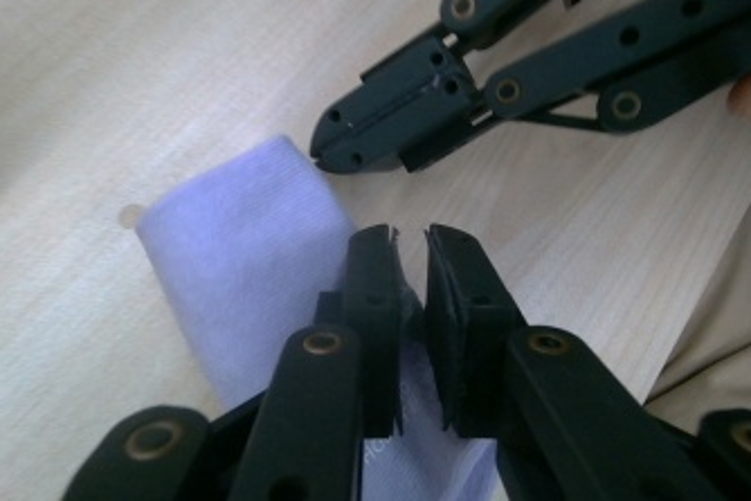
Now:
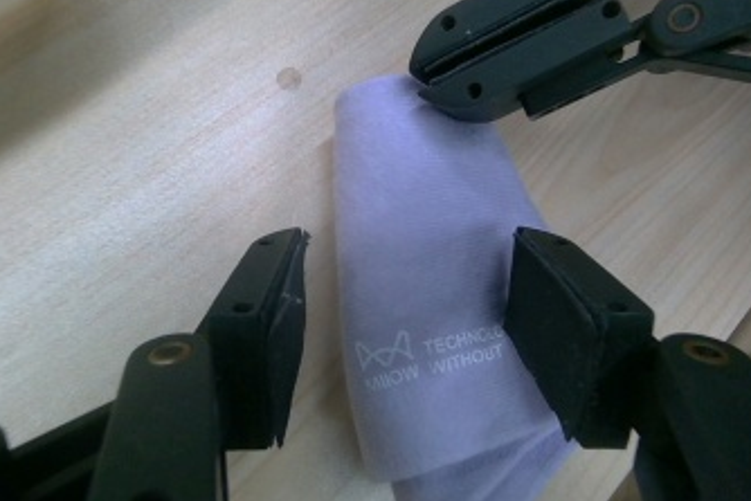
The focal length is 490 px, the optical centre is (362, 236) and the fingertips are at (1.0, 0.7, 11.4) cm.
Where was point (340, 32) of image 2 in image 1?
[183, 153]
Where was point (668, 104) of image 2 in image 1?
[559, 151]
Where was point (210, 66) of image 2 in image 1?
[41, 221]
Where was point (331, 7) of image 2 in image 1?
[170, 129]
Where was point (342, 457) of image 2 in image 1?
out of view
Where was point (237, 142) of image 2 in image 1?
[83, 297]
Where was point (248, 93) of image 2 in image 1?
[88, 241]
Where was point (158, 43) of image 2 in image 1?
out of view
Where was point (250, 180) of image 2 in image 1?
[104, 335]
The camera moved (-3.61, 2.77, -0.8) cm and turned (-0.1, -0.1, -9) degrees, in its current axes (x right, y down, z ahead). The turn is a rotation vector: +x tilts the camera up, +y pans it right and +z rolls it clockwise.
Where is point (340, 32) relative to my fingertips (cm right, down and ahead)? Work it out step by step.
Same point in image 1: (183, 153)
Lens distortion: small
Without the rotation = (183, 153) rotated by (0.1, 0.1, 9) degrees = (199, 125)
Shift in x = 199 − 340 = -141 px
Pixels from centre = 199 − 362 = -163 px
Depth = (focal length × move right − pixels from centre × move ahead) / shift = (490 × (-3.61) − (-163) × (-0.8)) / (-141) = (-1768.9 − 130.4) / (-141) = -1899.3 / (-141) = 13.5 cm
Right of the camera = (x − centre x) × depth / focal length = (340 − 362) × 13.5 / 490 = -0.6 cm
Down from the camera = (y − centre y) × depth / focal length = (32 − 236) × 13.5 / 490 = -5.6 cm
Offset = (right, down, depth) − fingertips = (-0.6, -5.6, 13.5) − (1.0, 0.7, 11.4) = (-1.6, -6.3, 2.1) cm
If I closed now, would that point be between the fingertips? no
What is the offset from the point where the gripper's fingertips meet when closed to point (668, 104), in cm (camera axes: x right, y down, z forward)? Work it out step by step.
Same point in image 1: (559, 151)
Lens distortion: small
Without the rotation = (559, 151) rotated by (0.1, 0.1, 9) degrees = (571, 182)
Shift in x = 571 − 668 = -97 px
Pixels from centre = 571 − 362 = 209 px
Depth = (focal length × move right − pixels from centre × move ahead) / shift = (490 × (-3.61) − 209 × (-0.8)) / (-97) = (-1768.9 − (-167.2)) / (-97) = -1601.7 / (-97) = 16.5 cm
Right of the camera = (x − centre x) × depth / focal length = (668 − 362) × 16.5 / 490 = 10.3 cm
Down from the camera = (y − centre y) × depth / focal length = (104 − 236) × 16.5 / 490 = -4.4 cm
Offset = (right, down, depth) − fingertips = (10.3, -4.4, 16.5) − (1.0, 0.7, 11.4) = (9.3, -5.1, 5.1) cm
If I closed now, would that point be between the fingertips? no
